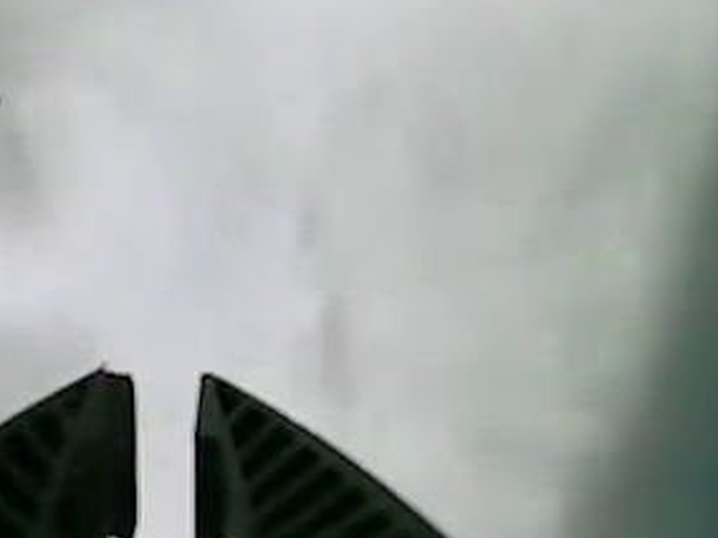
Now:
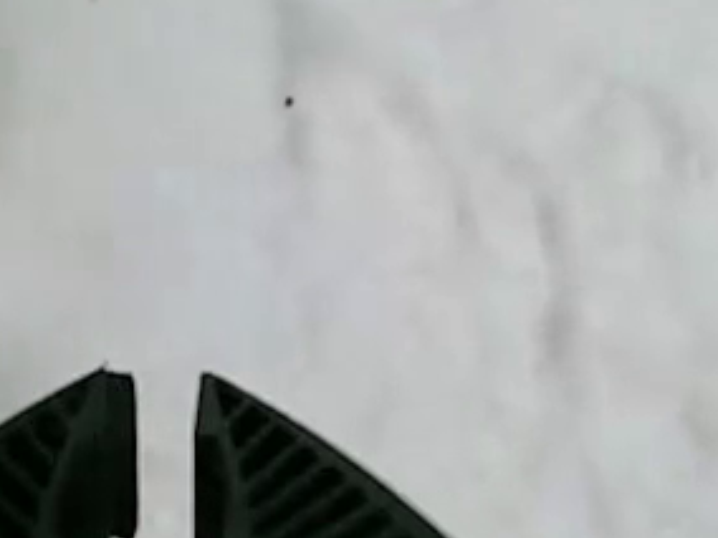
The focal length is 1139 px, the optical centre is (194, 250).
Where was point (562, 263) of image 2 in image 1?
[331, 273]
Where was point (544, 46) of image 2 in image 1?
[286, 42]
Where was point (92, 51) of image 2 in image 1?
out of view
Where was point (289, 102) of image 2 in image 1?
[6, 100]
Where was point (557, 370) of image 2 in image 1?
[337, 382]
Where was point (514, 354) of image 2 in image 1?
[289, 366]
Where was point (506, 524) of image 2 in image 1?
hidden
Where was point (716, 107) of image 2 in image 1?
[486, 108]
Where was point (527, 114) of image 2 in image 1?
[274, 116]
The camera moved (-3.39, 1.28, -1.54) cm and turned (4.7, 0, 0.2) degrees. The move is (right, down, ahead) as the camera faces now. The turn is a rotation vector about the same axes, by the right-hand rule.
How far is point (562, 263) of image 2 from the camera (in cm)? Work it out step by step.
Match in image 1: (331, 273)
Lens distortion: small
With the camera's turn undone = (331, 273) rotated by (-4.7, 0, -0.2) degrees = (332, 366)
Shift in x = 332 - 562 = -230 px
Pixels from centre = 332 - 194 = 138 px
Depth = (focal length * move right - pixels from centre * move ahead) / shift = (1139 * (-3.39) - 138 * (-1.54)) / (-230) = (-3861.21 - (-212.52)) / (-230) = -3648.69 / (-230) = 15.9 cm
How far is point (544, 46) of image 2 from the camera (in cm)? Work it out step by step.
Match in image 1: (286, 42)
Lens distortion: small
With the camera's turn undone = (286, 42) rotated by (-4.7, 0, -0.2) degrees = (284, 137)
Shift in x = 284 - 544 = -260 px
Pixels from centre = 284 - 194 = 90 px
Depth = (focal length * move right - pixels from centre * move ahead) / shift = (1139 * (-3.39) - 90 * (-1.54)) / (-260) = (-3861.21 - (-138.6)) / (-260) = -3722.61 / (-260) = 14.3 cm
